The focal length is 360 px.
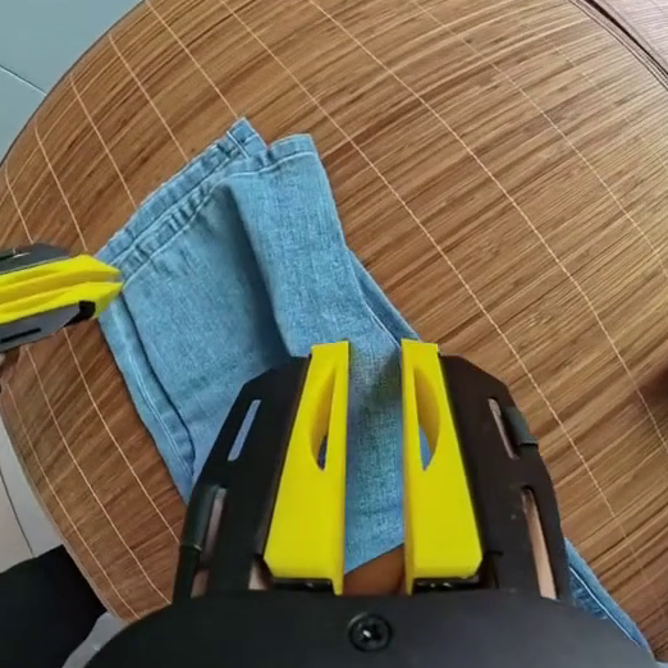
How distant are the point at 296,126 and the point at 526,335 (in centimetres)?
25.9

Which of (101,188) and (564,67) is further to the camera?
(101,188)

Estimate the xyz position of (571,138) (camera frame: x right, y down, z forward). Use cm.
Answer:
(19.2, -16.9, 23.2)

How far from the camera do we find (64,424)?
1.132ft

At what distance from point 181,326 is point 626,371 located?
37.1 cm

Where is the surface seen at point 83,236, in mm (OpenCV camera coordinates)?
(-271, -108, 330)

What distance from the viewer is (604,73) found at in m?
0.220

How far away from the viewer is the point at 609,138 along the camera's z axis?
223 millimetres

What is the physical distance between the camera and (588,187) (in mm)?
229

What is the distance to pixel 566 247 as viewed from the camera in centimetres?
23.5

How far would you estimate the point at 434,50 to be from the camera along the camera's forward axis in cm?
25.8

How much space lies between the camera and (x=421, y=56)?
10.25 inches

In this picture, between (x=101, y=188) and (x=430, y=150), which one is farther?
(x=101, y=188)

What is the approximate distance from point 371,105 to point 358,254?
0.134 m

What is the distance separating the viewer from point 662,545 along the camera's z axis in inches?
7.92

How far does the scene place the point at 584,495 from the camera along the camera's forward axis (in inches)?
8.92

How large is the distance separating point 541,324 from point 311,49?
1.062ft

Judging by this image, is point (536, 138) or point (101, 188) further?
point (101, 188)

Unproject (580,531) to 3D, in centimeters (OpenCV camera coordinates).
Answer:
(20.6, 16.7, 22.5)

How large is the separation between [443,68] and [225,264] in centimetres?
25.3

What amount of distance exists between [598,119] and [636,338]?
0.638ft
